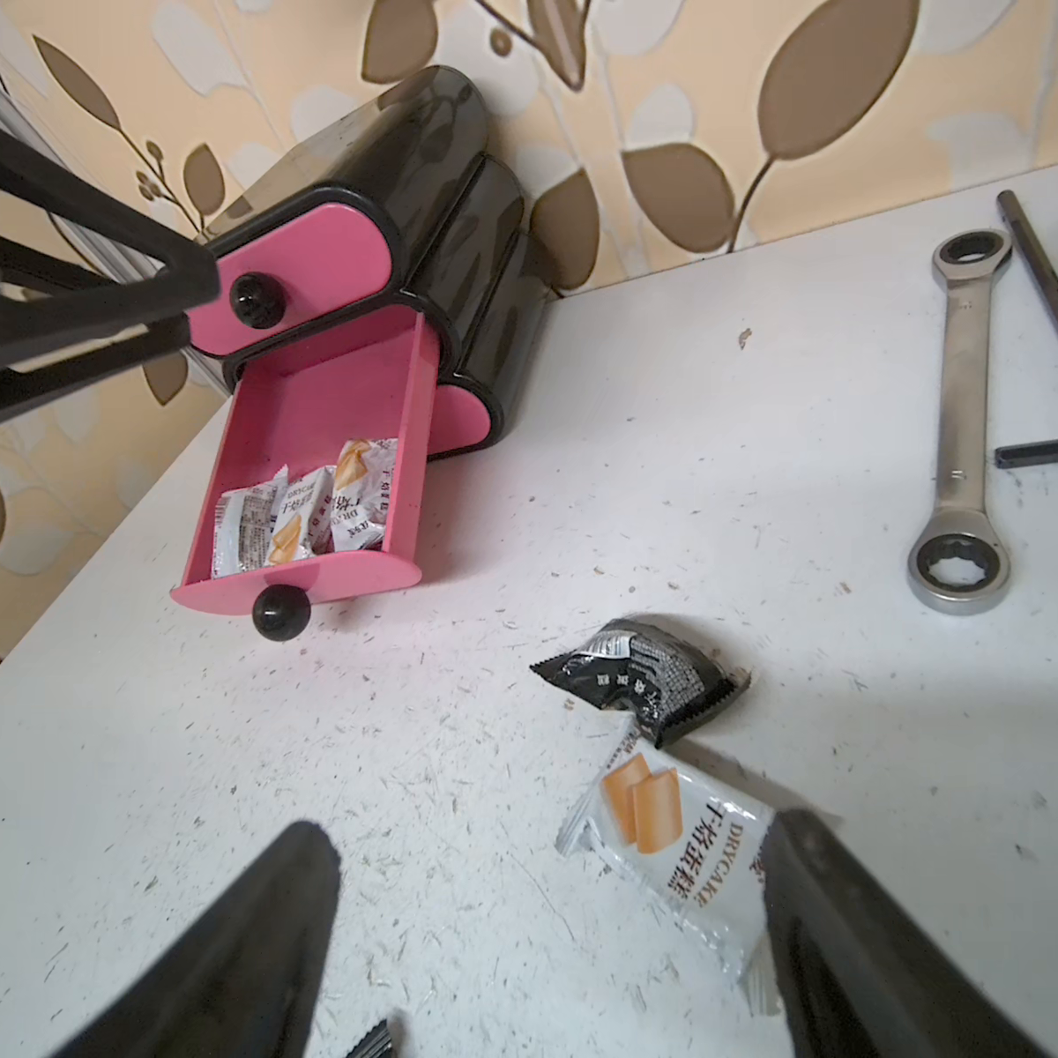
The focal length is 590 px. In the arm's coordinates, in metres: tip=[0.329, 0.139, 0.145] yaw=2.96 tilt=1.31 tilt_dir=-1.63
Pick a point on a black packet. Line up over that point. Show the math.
Black packet: at (633, 666)
Going straight down, the gripper lands at: (737, 1021)
Error right in the picture ≈ -0.010 m
Error up in the picture ≈ 0.102 m
Picture right, in the arm's axes = (cos(yaw), sin(yaw)) = (cos(2.96), sin(2.96)) = (-0.984, 0.181)
Picture up, in the arm's axes = (-sin(yaw), cos(yaw)) = (-0.181, -0.984)
Move = error right × picture right + error up × picture up = -0.010 × (-0.984, 0.181) + 0.102 × (-0.181, -0.984) = (-0.009, -0.102) m
Target = tip + move = (0.329, 0.139) + (-0.009, -0.102) = (0.320, 0.037) m
Length of the move = √((-0.009)² + (-0.102)²) = 0.102 m
Lined up already (within 0.02 m)? 0.102 ≥ 0.02, so no
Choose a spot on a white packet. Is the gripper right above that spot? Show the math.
White packet: at (368, 457)
Going straight down, the gripper lands at: (737, 1021)
Error right in the picture ≈ -0.139 m
Error up in the picture ≈ 0.242 m
Picture right, in the arm's axes = (cos(yaw), sin(yaw)) = (cos(2.96), sin(2.96)) = (-0.984, 0.181)
Picture up, in the arm's axes = (-sin(yaw), cos(yaw)) = (-0.181, -0.984)
Move = error right × picture right + error up × picture up = -0.139 × (-0.984, 0.181) + 0.242 × (-0.181, -0.984) = (0.093, -0.263) m
Target = tip + move = (0.329, 0.139) + (0.093, -0.263) = (0.422, -0.124) m
Length of the move = √(0.093² + (-0.263)²) = 0.279 m
Lined up (within 0.02 m)? 0.279 ≥ 0.02, so no
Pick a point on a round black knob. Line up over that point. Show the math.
Round black knob: at (257, 292)
Going straight down, the gripper lands at: (737, 1021)
Error right in the picture ≈ -0.173 m
Error up in the picture ≈ 0.307 m
Picture right, in the arm's axes = (cos(yaw), sin(yaw)) = (cos(2.96), sin(2.96)) = (-0.984, 0.181)
Picture up, in the arm's axes = (-sin(yaw), cos(yaw)) = (-0.181, -0.984)
Move = error right × picture right + error up × picture up = -0.173 × (-0.984, 0.181) + 0.307 × (-0.181, -0.984) = (0.115, -0.333) m
Target = tip + move = (0.329, 0.139) + (0.115, -0.333) = (0.444, -0.194) m
Length of the move = √(0.115² + (-0.333)²) = 0.352 m
Lined up already (within 0.02 m)? 0.352 ≥ 0.02, so no
